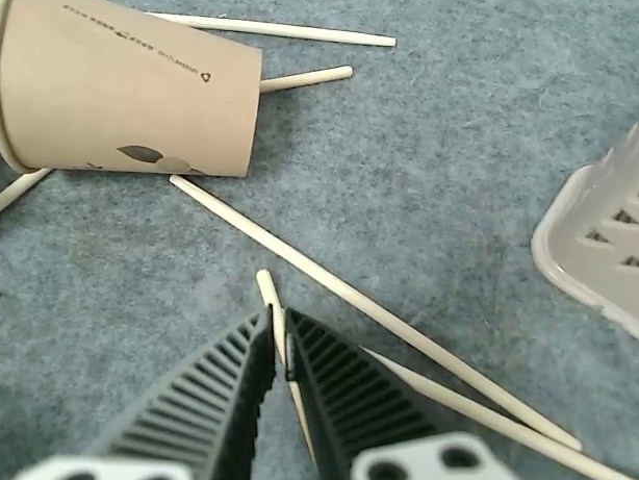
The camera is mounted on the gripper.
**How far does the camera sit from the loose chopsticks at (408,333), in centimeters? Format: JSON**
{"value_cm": 15.3}

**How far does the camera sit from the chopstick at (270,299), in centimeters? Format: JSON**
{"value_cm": 15.4}

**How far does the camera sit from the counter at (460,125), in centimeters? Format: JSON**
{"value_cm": 18.5}

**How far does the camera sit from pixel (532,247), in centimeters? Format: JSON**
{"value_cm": 17.2}

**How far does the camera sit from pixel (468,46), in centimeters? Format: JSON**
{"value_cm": 19.7}

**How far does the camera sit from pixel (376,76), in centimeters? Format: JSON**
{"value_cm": 18.9}

